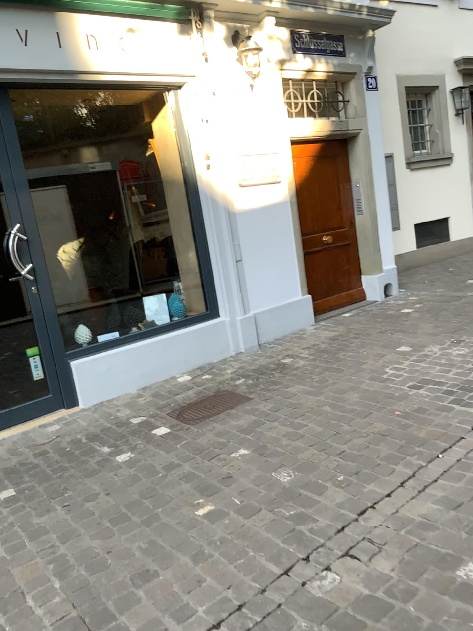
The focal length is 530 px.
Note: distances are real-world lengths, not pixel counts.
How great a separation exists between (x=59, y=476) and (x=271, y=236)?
9.57 feet

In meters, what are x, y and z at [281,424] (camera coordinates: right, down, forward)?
(0.27, 0.68, 3.10)

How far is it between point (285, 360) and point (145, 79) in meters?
2.48

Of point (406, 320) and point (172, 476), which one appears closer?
point (172, 476)

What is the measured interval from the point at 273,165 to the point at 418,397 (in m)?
2.68

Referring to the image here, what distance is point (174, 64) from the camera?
4.23 meters

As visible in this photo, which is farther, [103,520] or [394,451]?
[394,451]

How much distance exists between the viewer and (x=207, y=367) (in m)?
4.46

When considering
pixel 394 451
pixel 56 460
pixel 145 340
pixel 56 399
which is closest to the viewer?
pixel 394 451

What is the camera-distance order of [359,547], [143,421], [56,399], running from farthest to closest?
[56,399], [143,421], [359,547]

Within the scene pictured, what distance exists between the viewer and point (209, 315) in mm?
4746

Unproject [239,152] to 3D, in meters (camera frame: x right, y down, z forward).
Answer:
(0.03, -1.38, 4.65)

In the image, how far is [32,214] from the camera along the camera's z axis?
3838mm

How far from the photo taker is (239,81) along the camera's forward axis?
15.1 ft

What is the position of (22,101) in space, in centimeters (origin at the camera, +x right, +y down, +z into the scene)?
(-171, -166, 422)

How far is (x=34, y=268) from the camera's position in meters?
3.79

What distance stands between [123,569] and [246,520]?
53 centimetres

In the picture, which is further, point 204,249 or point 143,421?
point 204,249

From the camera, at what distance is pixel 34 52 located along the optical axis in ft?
11.7

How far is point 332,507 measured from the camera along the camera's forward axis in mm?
2205

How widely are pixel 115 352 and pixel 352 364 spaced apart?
5.96 feet

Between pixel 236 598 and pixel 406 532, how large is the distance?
677 millimetres

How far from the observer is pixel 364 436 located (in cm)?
277
